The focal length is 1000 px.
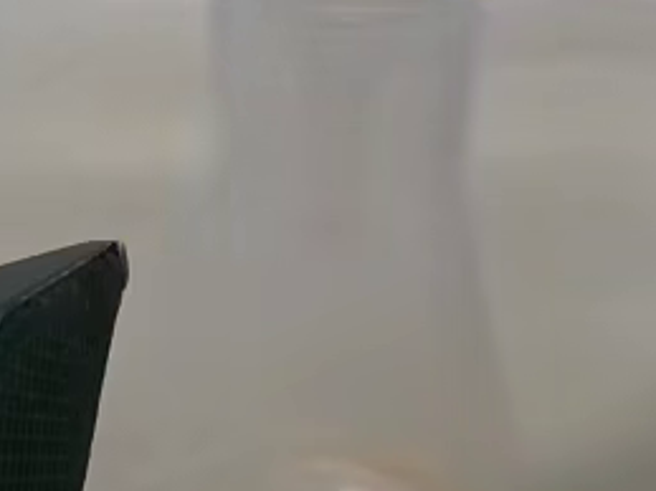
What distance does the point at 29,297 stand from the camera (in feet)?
0.258

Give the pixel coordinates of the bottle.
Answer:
[322, 289]

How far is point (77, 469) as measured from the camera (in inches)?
3.50

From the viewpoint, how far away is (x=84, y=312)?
9.1 centimetres

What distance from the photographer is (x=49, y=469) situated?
0.081 metres

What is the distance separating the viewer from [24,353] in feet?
0.250
